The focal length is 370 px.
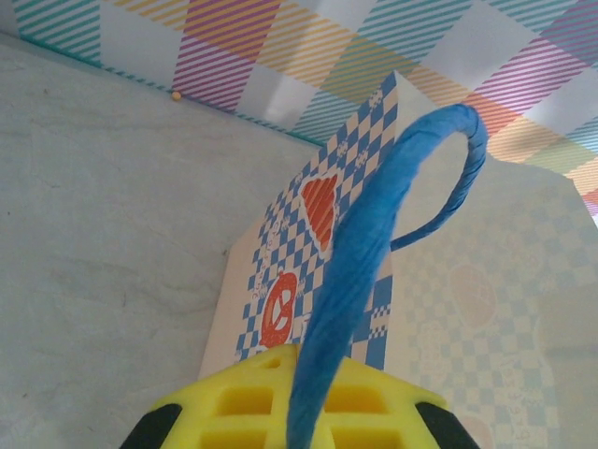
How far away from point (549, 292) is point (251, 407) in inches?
9.24

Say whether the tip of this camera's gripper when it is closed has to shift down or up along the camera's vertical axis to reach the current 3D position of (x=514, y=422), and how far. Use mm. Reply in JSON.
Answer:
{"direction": "down", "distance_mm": 89}

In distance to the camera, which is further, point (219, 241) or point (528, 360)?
point (219, 241)

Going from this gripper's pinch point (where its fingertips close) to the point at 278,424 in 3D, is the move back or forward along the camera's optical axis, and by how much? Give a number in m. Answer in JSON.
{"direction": "back", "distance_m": 0.036}

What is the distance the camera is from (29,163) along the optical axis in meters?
0.365

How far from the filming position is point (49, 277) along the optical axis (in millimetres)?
333

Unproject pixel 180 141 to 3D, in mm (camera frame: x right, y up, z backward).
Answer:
(-138, 103, -448)

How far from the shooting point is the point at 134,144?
16.56 inches

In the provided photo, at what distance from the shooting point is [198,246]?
15.94 inches

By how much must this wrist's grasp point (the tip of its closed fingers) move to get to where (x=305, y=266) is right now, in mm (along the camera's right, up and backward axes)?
(5, 15, -93)

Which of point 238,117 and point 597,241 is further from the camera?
point 238,117

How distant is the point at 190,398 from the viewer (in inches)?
2.55

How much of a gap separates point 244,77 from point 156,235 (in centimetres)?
22.8

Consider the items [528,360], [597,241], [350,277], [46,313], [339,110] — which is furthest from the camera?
[339,110]

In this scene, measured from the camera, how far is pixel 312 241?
0.610ft

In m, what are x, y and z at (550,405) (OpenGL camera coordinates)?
(0.153, -0.107, -0.216)

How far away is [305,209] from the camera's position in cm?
20.9

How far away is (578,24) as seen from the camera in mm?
380

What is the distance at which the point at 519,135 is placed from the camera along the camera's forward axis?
1.721 feet

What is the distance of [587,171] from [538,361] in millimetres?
514

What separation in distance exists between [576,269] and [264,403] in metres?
0.231

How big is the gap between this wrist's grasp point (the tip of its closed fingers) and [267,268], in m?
0.145

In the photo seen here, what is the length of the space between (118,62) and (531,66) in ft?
1.633

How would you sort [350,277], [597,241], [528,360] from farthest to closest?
[528,360] → [597,241] → [350,277]

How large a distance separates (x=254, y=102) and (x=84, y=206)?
253 mm

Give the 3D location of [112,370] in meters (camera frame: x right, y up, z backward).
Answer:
(-0.162, -0.129, -0.324)
